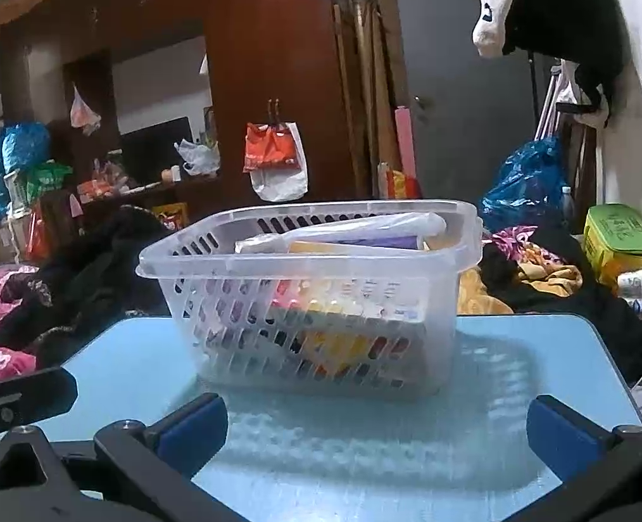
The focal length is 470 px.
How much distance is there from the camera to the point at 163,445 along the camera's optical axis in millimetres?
94

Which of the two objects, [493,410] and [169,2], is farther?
[169,2]

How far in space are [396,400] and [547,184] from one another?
1.431 m

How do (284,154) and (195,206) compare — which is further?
(195,206)

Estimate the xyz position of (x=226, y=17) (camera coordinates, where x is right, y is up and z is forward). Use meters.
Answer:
(-0.577, 1.407, 2.456)

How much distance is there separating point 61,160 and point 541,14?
10.280 ft

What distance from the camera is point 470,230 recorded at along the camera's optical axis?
365 mm

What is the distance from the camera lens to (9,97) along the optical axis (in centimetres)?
297.4

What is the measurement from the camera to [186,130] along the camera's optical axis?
2989mm

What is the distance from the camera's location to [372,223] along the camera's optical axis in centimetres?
42.5

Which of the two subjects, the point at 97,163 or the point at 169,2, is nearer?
the point at 169,2

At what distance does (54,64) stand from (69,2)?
1.492 ft

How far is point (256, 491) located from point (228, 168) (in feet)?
8.501

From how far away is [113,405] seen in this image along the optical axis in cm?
41.0

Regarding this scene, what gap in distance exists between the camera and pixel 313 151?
8.483 ft

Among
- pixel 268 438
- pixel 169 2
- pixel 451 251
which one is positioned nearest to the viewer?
pixel 451 251

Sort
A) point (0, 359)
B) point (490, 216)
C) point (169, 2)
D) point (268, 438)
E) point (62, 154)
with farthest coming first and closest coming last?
point (62, 154), point (169, 2), point (490, 216), point (0, 359), point (268, 438)

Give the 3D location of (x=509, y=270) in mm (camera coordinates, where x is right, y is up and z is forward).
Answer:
(503, -23, 1196)

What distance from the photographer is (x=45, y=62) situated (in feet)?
9.243

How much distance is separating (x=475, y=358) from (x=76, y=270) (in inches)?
58.37

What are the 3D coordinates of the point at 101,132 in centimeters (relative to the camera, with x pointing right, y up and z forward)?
(-164.8, 96.3, 317.1)

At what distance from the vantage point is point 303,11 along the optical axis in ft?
7.728

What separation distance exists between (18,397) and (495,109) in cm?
285.5
